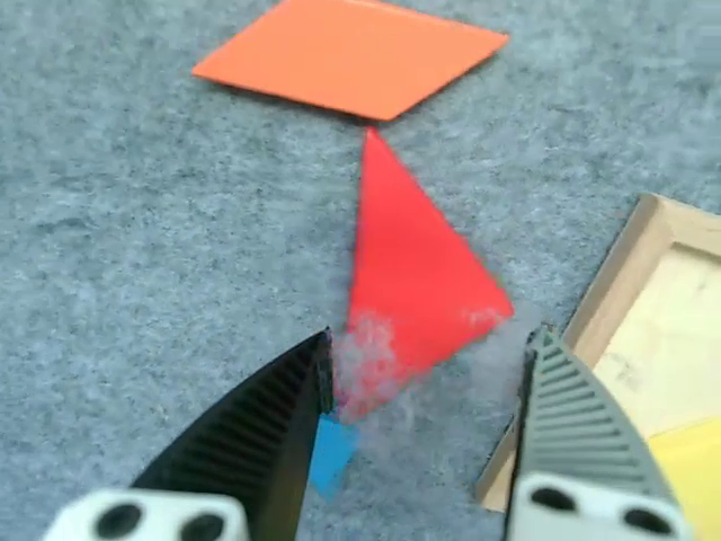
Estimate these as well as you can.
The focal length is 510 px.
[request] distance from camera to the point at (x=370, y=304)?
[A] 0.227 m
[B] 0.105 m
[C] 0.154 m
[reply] C
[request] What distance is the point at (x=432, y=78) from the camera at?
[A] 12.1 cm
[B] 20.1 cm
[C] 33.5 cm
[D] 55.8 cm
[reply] A
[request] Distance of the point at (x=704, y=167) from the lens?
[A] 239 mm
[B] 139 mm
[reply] B
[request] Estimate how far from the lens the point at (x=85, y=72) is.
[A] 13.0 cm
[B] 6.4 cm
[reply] A
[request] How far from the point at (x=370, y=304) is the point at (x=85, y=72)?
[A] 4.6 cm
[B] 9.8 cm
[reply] B
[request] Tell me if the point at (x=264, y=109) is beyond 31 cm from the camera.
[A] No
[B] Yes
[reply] A
